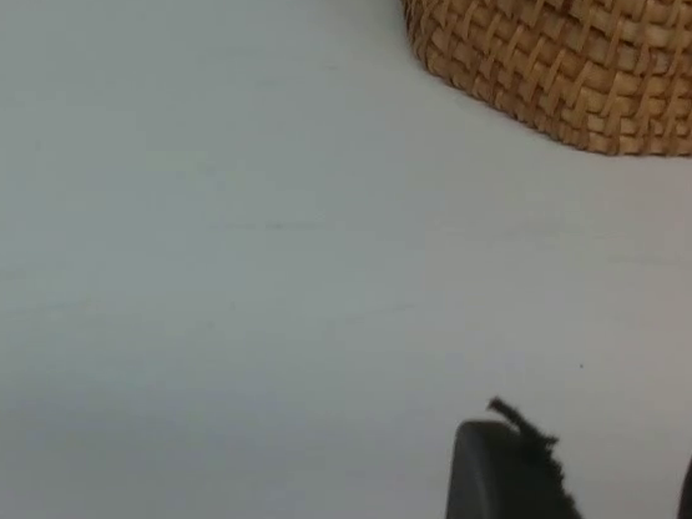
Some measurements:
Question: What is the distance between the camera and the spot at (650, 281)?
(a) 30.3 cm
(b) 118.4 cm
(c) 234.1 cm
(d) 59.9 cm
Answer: a

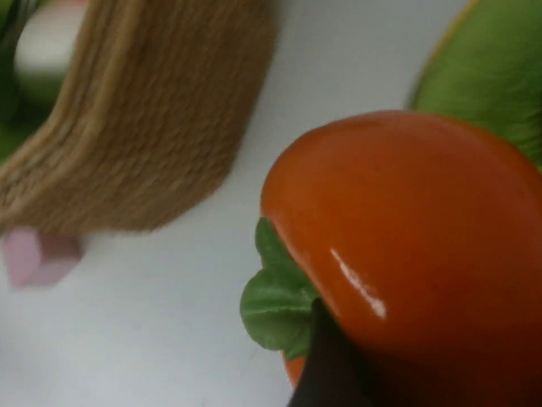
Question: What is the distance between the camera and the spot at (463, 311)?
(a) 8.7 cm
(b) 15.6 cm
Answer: a

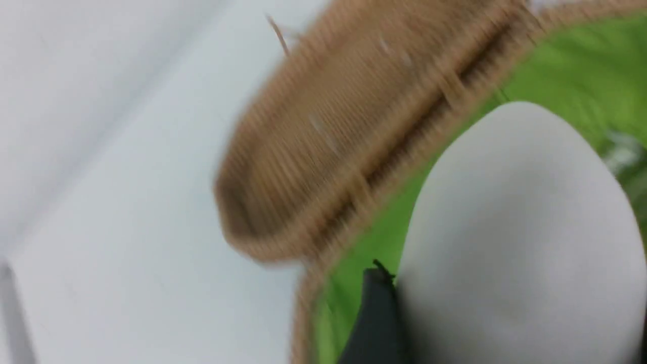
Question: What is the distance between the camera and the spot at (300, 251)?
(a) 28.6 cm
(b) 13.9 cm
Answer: a

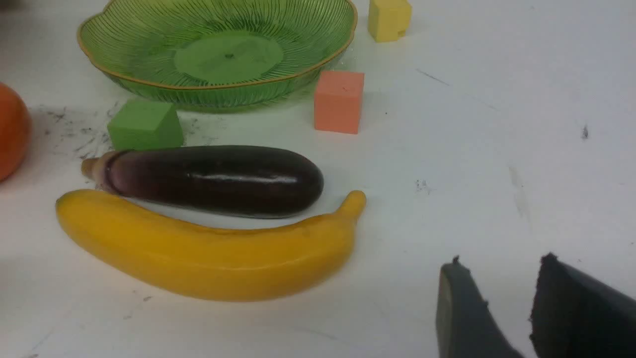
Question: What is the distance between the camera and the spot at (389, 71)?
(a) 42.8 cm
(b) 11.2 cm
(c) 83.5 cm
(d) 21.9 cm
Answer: a

